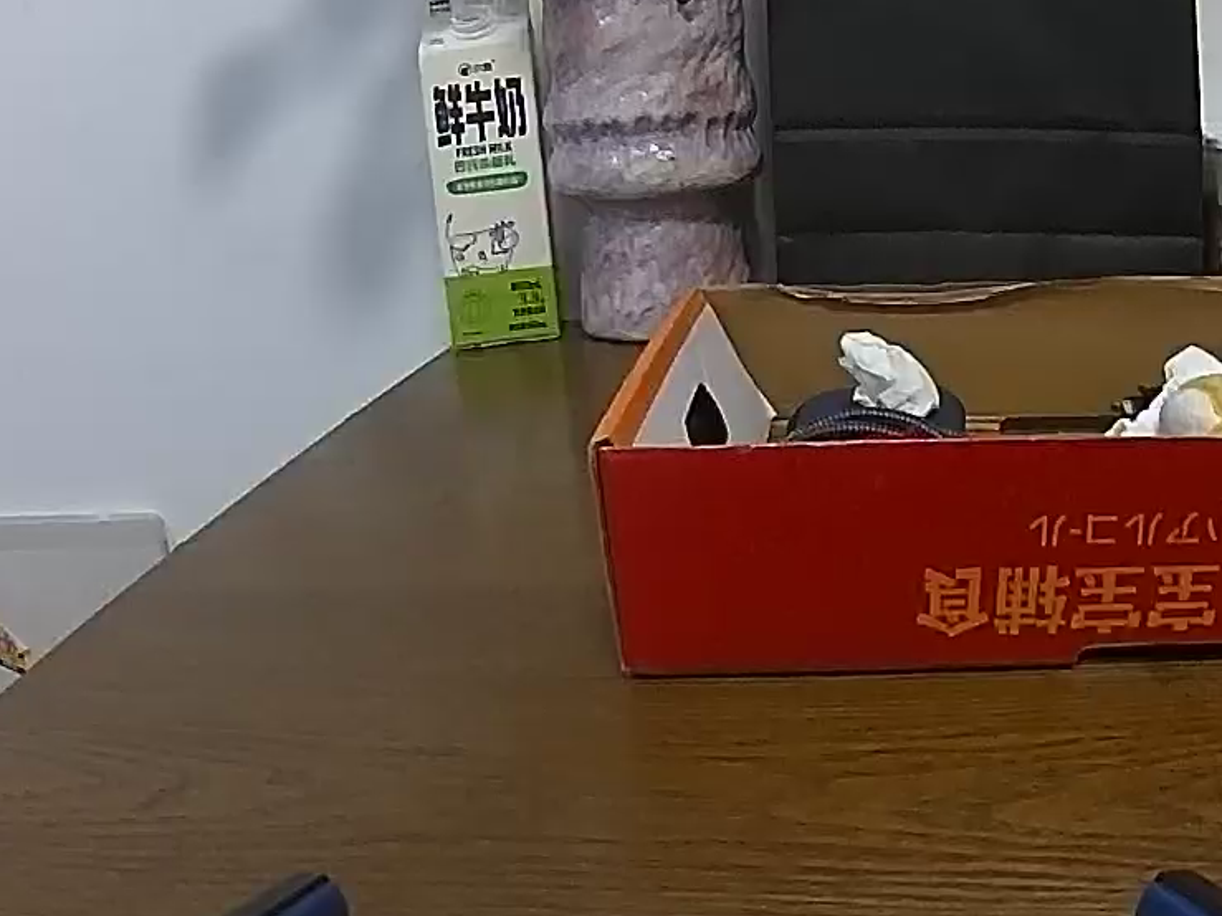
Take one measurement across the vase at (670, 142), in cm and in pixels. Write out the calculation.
Physical size ~ 13.1 cm
Endpoints: (547, 155), (756, 134)
Size in the image = sqrt((756 - 547)**2 + (155 - 134)**2) = 210 px
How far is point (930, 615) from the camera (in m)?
0.351
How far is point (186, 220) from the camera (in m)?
0.915
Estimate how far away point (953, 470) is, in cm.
32.9
